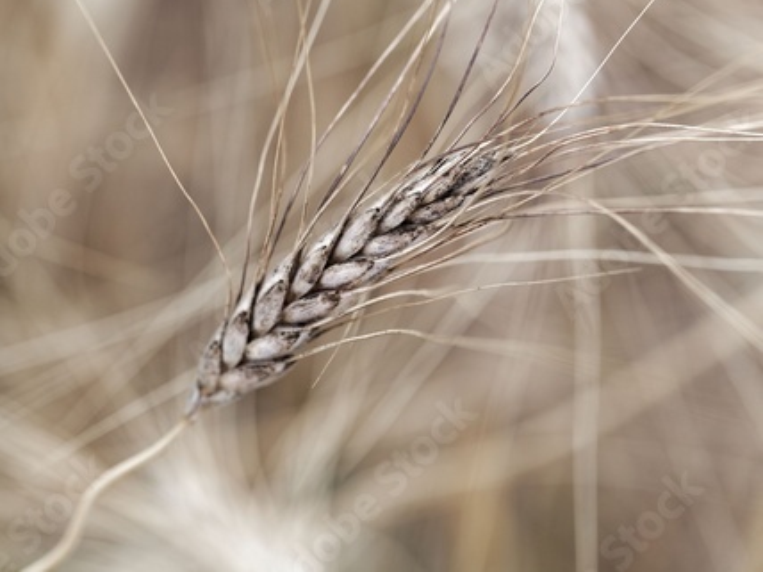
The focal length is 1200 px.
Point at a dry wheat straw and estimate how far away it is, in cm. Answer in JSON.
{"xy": [336, 275], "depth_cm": 21.0}
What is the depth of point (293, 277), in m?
0.21
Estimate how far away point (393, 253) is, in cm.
20.8
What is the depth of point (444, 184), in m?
0.20
